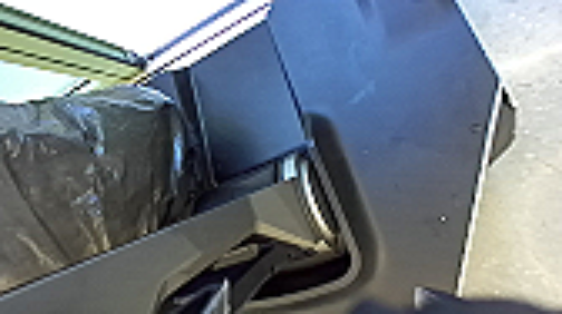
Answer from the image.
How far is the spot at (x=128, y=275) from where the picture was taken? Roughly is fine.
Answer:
146 mm.
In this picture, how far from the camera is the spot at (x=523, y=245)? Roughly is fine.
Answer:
560 mm.
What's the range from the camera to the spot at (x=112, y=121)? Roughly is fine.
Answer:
332 mm.
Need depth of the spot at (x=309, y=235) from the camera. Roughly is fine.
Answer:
324 mm.
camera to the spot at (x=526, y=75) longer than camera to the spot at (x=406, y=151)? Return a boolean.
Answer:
True
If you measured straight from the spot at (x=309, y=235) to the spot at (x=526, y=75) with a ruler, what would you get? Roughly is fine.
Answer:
542 mm.
